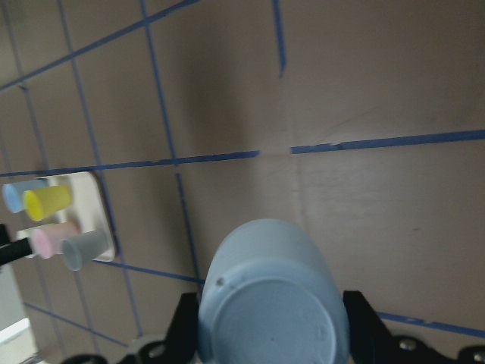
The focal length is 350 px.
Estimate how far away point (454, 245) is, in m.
0.40
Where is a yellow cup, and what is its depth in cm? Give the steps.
Position in the image: (42, 202)
Opposite edges: (45, 187), (50, 215)
Size in the image = √((50 − 45)² + (215 − 187)²) = 28 px
Real size ≈ 6.0 cm
Distance from the camera = focal length × real size / size in the image = 350 × 6.0 / 28 = 75.0 cm
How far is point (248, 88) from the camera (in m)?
0.49
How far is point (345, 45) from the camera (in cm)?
40.9
